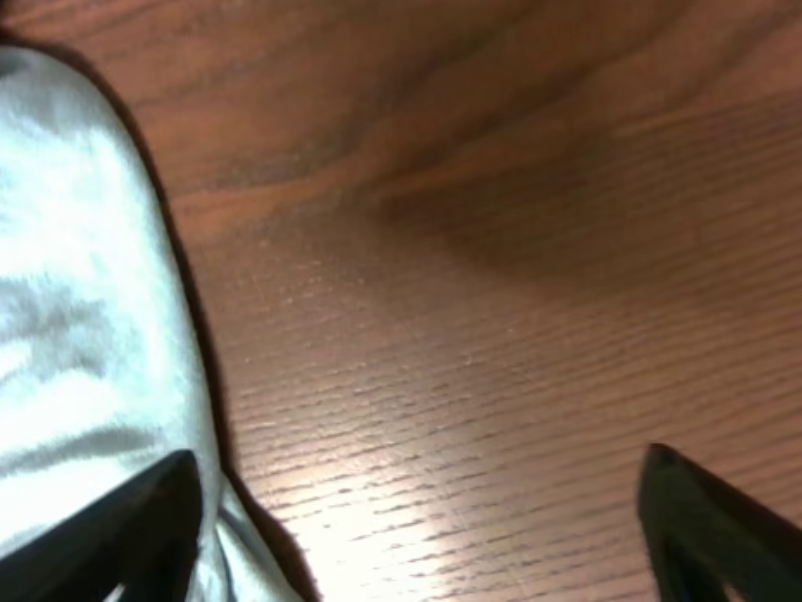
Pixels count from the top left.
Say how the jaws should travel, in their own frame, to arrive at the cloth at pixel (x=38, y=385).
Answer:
12.2 cm left, then 3.1 cm down, then 7.7 cm forward
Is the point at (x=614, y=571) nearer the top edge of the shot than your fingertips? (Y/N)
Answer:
N
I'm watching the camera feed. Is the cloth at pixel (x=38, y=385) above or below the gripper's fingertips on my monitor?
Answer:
above
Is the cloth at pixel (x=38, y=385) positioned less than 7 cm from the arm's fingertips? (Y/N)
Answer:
N
